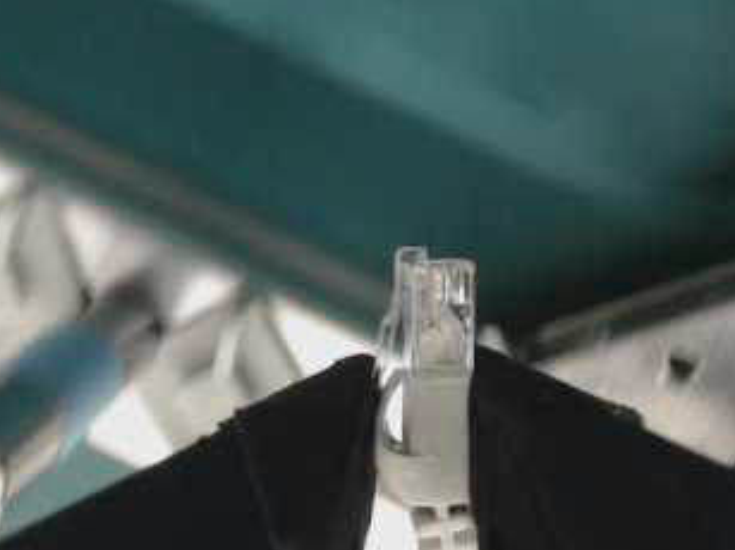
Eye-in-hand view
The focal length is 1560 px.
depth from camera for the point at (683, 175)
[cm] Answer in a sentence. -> The camera is 21.4 cm from the point at (683, 175).
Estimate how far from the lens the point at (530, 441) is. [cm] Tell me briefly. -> 11.4 cm from the camera.
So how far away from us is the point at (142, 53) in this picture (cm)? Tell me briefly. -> Roughly 22.2 cm.
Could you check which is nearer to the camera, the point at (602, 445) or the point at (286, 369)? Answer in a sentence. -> The nearer one is the point at (602, 445).
